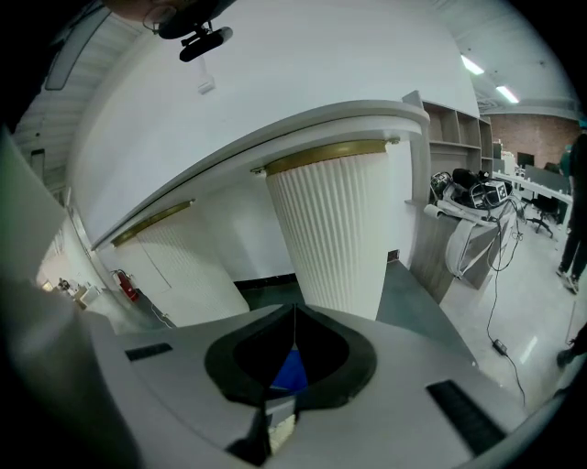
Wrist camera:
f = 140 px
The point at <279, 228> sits 77 cm from the camera.
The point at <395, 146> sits 56 cm from the camera.
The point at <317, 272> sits 31 cm from the camera.
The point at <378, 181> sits 20 cm from the camera.
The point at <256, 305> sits 84 cm from the camera.
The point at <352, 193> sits 20 cm from the camera.
